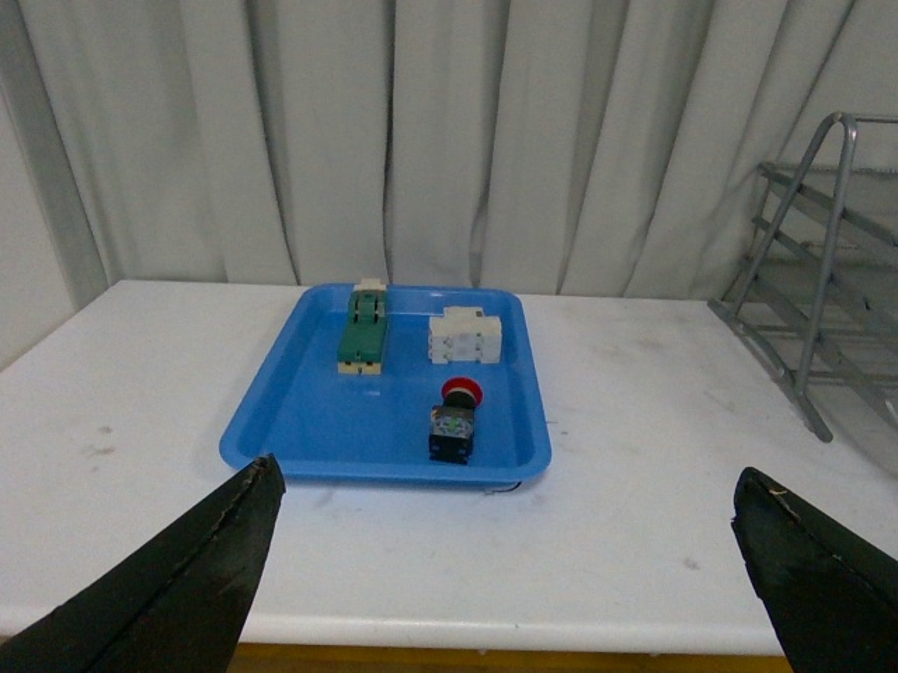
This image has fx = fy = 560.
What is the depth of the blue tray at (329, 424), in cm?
51.8
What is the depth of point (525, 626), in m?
0.354
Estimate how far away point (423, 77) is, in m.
0.593
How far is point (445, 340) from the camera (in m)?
0.595
